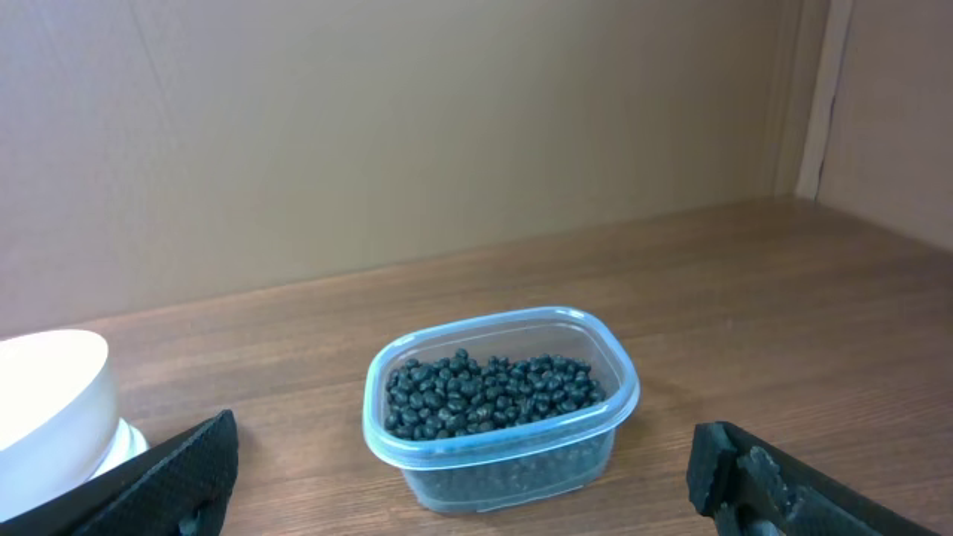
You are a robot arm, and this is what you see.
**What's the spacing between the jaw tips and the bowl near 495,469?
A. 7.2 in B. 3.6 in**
A. 7.2 in

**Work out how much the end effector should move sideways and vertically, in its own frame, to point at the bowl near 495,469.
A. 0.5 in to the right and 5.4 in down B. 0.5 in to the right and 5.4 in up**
A. 0.5 in to the right and 5.4 in down

